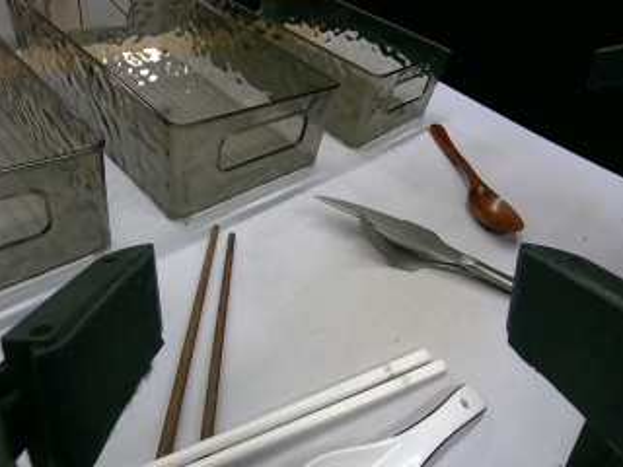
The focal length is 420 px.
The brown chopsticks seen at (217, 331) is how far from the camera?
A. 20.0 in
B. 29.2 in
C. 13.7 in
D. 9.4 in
D.
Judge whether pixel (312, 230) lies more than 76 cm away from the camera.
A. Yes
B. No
B.
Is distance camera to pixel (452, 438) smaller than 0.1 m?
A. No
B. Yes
A.
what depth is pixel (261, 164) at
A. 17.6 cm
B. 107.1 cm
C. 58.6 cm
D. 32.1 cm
D.
